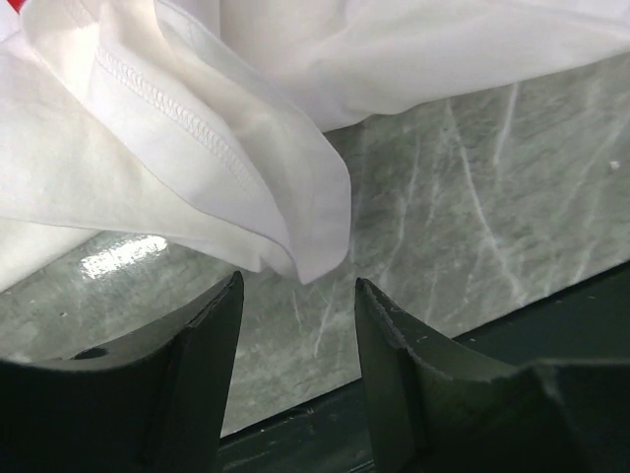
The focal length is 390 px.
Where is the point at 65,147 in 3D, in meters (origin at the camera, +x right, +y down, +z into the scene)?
(-0.095, -0.035, 0.146)

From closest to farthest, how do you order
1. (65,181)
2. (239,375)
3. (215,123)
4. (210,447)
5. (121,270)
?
1. (210,447)
2. (215,123)
3. (65,181)
4. (121,270)
5. (239,375)

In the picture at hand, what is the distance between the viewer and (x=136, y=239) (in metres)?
0.192

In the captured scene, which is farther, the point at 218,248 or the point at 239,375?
the point at 239,375

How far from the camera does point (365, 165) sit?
0.664 feet

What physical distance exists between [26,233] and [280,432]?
0.184 metres

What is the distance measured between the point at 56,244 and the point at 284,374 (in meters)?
0.143

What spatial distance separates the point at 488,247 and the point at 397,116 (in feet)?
0.333

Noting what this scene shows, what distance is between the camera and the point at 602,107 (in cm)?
21.9

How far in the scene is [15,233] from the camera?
0.549 ft

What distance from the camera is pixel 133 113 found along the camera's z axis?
13.1cm

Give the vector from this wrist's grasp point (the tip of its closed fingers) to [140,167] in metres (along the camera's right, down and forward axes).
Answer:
(-0.063, -0.046, 0.002)

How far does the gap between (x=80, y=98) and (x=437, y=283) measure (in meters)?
0.205

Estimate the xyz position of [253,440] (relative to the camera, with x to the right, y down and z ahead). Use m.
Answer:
(-0.039, 0.131, 0.248)

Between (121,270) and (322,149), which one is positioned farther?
(121,270)

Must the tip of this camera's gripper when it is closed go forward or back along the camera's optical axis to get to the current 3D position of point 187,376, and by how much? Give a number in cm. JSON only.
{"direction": "back", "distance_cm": 6.2}

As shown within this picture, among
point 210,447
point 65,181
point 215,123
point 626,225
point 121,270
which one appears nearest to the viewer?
point 210,447

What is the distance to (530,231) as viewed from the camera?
9.37 inches

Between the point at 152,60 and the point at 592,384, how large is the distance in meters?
0.144

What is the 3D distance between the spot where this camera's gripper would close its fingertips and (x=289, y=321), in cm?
8.2

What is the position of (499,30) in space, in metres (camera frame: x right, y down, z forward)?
(0.090, -0.100, 0.183)

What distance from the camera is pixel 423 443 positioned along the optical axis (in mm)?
63

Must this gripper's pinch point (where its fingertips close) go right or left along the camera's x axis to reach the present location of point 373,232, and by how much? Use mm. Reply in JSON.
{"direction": "right", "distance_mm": 39}

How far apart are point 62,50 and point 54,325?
0.135m

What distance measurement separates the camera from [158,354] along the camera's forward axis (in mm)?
75

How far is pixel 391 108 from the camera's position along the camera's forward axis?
0.182 meters

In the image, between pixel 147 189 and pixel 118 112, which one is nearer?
pixel 118 112
